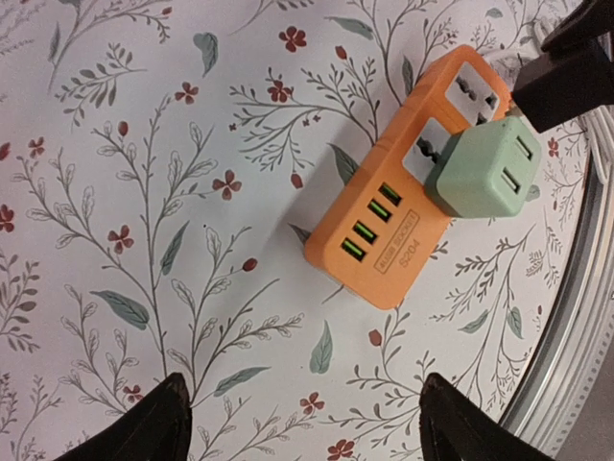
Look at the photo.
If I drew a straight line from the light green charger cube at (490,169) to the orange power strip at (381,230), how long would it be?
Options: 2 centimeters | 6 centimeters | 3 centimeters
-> 6 centimeters
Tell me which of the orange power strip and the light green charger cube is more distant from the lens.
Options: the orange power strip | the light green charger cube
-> the orange power strip
